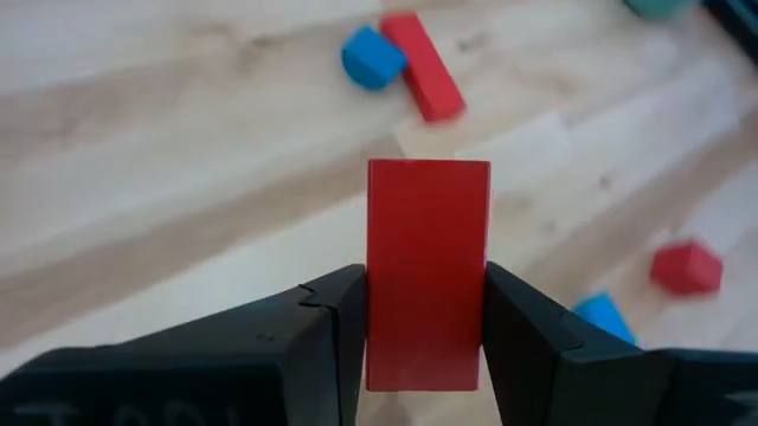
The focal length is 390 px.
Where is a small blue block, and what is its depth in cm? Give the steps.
Pixel: (374, 60)
Edge pixels: (349, 38), (391, 80)
Size in pixels = √((391 − 349)² + (80 − 38)²) = 59 px
Physical size ≈ 4.1 cm
Depth = focal length × physical size / size in pixels = 390 × 4.1 / 59 = 27.1 cm
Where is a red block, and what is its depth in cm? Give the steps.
Pixel: (428, 193)
Edge pixels: (426, 390), (428, 160)
Size in pixels = √((428 − 426)² + (390 − 160)²) = 230 px
Physical size ≈ 6.0 cm
Depth = focal length × physical size / size in pixels = 390 × 6.0 / 230 = 10.2 cm
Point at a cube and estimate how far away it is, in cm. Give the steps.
Pixel: (688, 266)
Edge pixels: (686, 241), (686, 294)
Size in pixels = 294 − 241 = 53 px
Physical size ≈ 3.8 cm
Depth = focal length × physical size / size in pixels = 390 × 3.8 / 53 = 28.0 cm
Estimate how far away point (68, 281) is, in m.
0.185
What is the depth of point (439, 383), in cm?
10.0
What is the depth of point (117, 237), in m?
0.197
